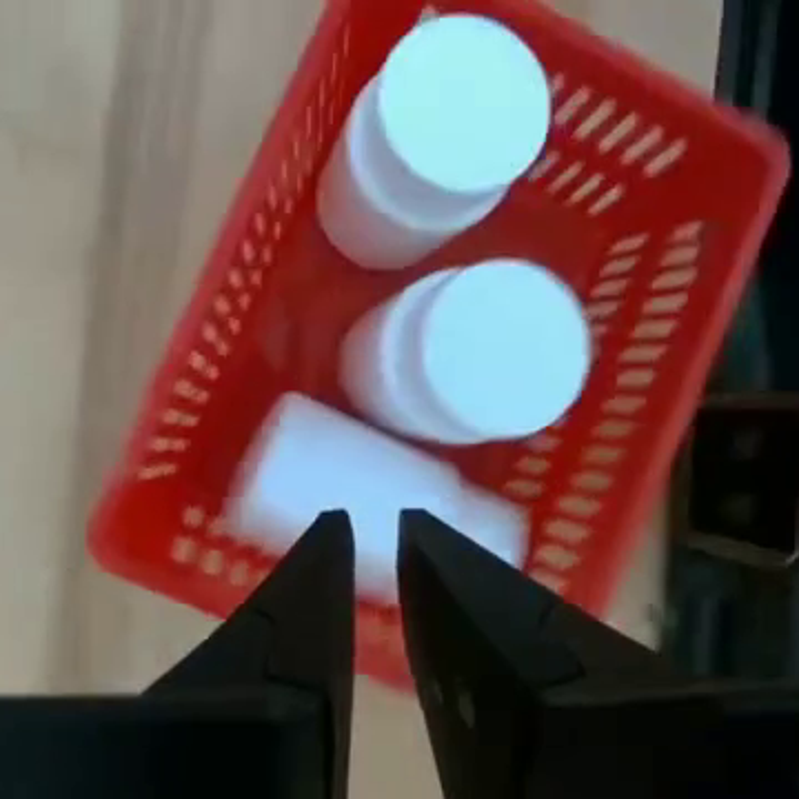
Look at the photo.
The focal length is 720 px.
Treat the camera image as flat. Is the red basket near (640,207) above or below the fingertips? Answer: In the camera image, the red basket near (640,207) is above the fingertips.
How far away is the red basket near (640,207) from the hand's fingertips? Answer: The gap is 0.136 m.
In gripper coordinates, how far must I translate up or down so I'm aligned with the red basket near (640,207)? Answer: Shift 0.040 m up.
